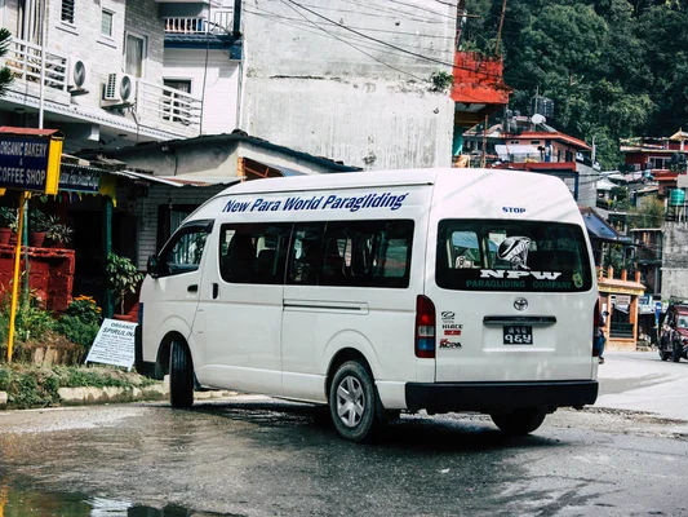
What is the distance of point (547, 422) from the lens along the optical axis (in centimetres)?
1319

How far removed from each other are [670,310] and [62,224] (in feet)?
106

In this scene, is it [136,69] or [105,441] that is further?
[136,69]

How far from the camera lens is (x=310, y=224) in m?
11.2

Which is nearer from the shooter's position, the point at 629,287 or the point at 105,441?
the point at 105,441

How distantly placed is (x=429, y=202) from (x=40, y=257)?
343 inches

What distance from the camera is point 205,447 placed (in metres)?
9.89

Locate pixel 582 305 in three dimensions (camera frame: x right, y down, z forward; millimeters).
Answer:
(2152, 425, 10563)

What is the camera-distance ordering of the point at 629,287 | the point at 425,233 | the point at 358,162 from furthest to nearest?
the point at 629,287 > the point at 358,162 > the point at 425,233

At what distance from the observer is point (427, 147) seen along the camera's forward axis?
40303mm

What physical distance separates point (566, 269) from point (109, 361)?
747cm

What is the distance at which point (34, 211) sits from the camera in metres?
18.7

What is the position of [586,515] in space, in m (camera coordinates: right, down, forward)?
(1.52, 1.60, 7.33)

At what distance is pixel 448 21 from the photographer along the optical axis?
41340 millimetres

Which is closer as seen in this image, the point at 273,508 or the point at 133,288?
the point at 273,508

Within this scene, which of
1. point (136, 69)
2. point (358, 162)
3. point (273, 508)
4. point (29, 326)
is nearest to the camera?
point (273, 508)

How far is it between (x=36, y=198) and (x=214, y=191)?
389cm

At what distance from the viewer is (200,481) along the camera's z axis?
27.3ft

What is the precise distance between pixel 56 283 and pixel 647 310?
58.4 metres

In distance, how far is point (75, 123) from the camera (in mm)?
26535

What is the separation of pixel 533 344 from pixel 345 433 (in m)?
1.85

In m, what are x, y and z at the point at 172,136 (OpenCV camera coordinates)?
(-4.49, -3.19, 30.58)

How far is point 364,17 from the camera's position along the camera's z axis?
40.4 metres
